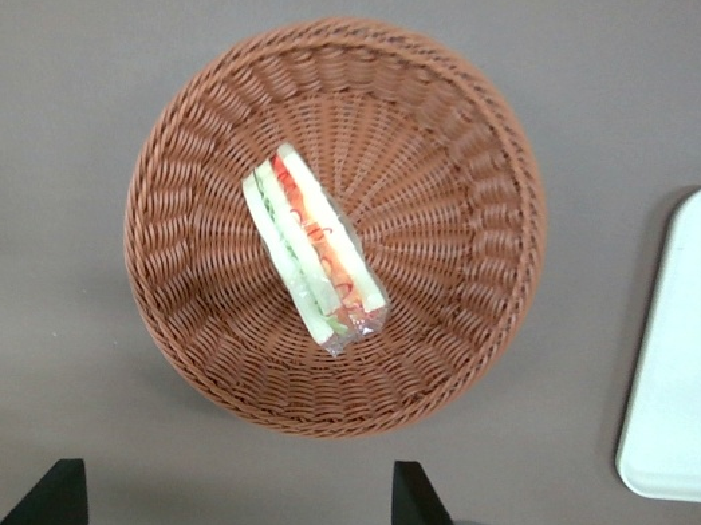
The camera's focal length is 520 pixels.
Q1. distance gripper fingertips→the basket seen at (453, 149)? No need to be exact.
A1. Approximately 12in

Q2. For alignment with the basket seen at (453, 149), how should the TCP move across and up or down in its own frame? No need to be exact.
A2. Right 5in / up 5in

